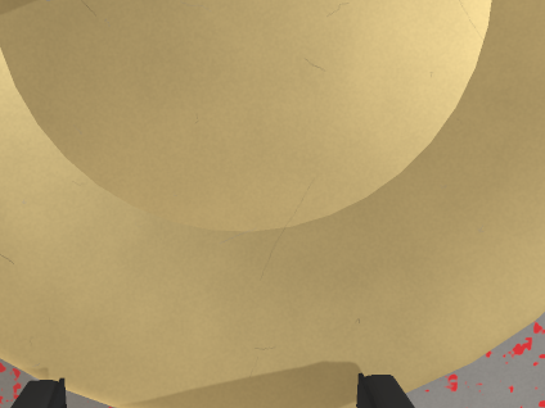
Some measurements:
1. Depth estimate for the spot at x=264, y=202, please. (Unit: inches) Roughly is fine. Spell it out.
six inches
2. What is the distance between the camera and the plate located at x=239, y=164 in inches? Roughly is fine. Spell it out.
six inches
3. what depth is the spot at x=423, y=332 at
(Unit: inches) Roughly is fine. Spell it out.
six inches
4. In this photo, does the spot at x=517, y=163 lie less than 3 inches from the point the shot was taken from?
no
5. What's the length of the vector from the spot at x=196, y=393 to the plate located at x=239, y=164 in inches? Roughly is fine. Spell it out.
two inches
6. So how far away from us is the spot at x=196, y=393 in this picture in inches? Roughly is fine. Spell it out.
six inches
